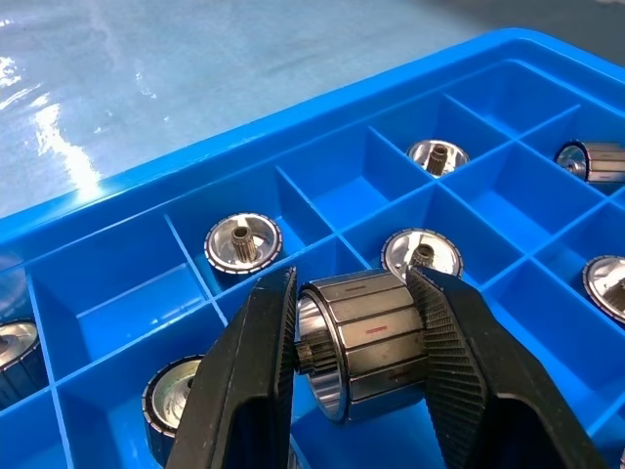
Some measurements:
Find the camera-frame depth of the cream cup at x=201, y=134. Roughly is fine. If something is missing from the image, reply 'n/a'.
n/a

